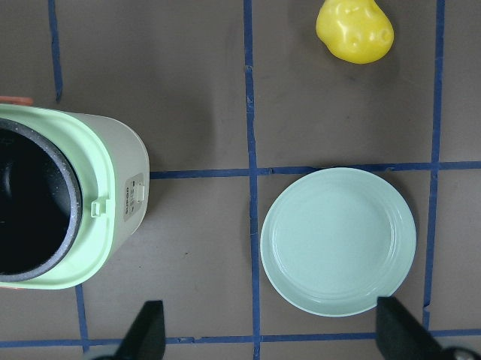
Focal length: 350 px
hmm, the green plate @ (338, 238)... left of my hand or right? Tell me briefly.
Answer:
Should be right.
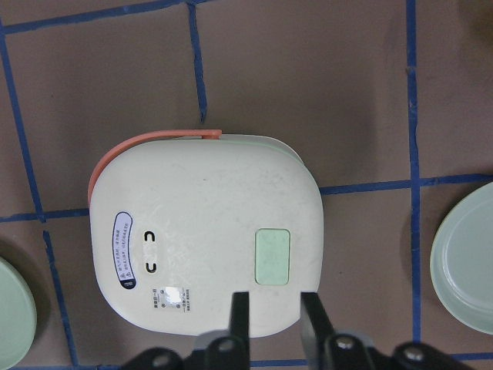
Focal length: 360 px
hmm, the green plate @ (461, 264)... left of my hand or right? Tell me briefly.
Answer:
Should be right.
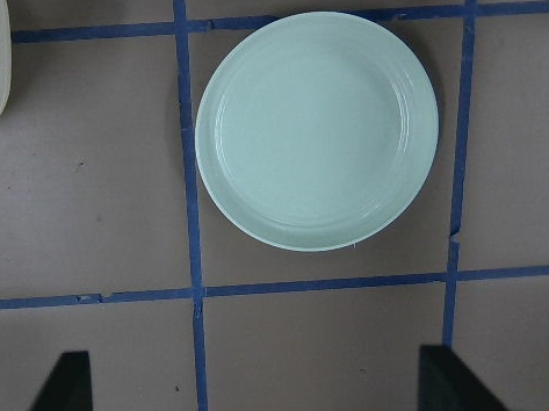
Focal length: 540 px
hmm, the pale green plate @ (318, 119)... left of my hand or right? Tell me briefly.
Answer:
Should be right.
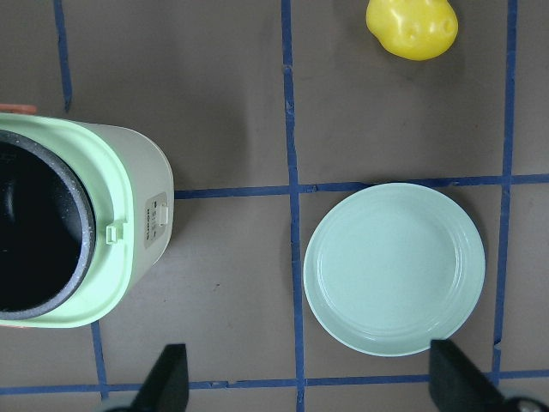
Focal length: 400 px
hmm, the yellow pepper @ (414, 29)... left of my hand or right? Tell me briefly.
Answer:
Should be right.
